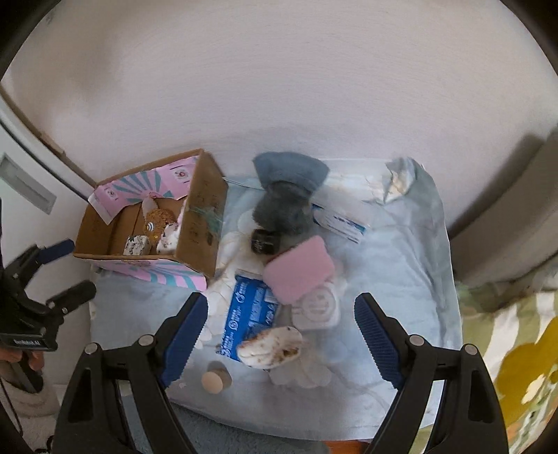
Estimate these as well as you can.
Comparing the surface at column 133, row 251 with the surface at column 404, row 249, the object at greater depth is the surface at column 133, row 251.
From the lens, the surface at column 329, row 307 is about twenty-three centimetres away.
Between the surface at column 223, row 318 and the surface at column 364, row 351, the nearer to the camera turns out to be the surface at column 364, row 351.
